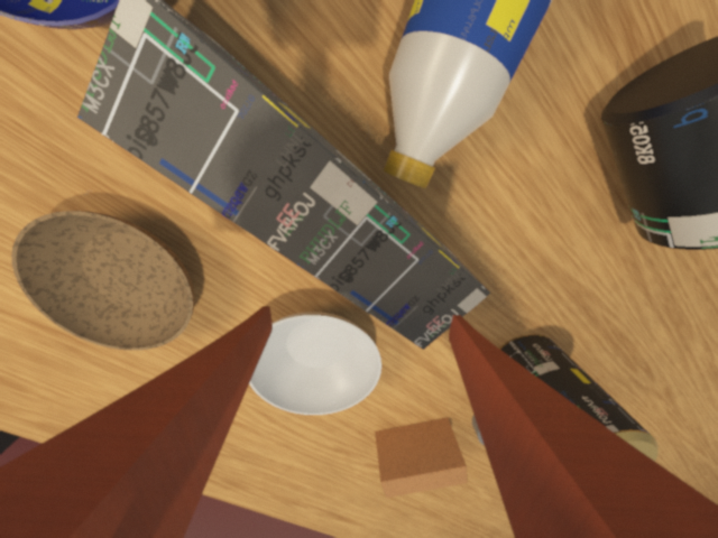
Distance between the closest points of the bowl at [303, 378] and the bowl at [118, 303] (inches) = 2
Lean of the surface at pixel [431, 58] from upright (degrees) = 56
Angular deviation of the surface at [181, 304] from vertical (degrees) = 48
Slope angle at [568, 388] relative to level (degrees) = 90
